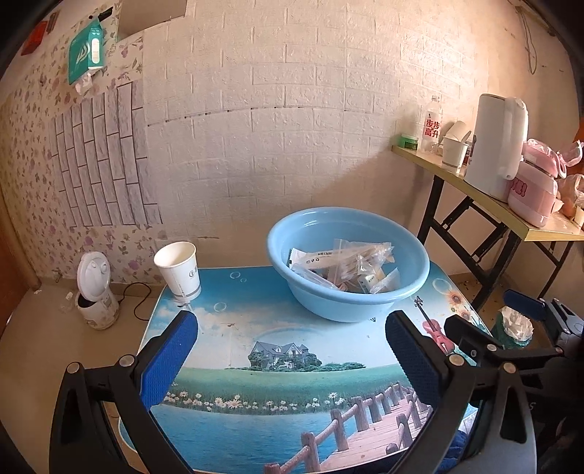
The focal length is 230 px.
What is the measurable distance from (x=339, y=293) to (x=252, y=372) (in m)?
0.15

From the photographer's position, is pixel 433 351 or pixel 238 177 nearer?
pixel 433 351

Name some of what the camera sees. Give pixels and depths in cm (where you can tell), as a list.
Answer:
- white kettle [95, 291]
- folding side table [485, 204]
- small picture-printed table [277, 350]: 28.3 cm
- light blue basin [277, 240]: 35.1 cm
- white paper cup [179, 268]: 30.9 cm

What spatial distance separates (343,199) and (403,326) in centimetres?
76.4

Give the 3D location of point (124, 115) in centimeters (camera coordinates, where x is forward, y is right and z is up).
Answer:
(54.1, -61.1, 48.2)

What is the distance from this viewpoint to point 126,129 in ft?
1.88

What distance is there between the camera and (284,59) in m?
0.52

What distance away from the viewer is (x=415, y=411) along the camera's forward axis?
19.1 centimetres

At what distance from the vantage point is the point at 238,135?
0.66 m

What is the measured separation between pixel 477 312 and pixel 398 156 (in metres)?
0.61

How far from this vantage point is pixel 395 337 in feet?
0.31

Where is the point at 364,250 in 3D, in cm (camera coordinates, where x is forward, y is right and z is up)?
(33.3, 11.1, -0.4)

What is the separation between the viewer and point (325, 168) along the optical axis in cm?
74.1

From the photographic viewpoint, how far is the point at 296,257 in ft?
1.30

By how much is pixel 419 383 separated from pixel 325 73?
0.78 m

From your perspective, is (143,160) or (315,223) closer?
(315,223)

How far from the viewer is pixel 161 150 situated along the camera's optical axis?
0.65 meters

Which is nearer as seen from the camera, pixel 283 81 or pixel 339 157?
pixel 283 81
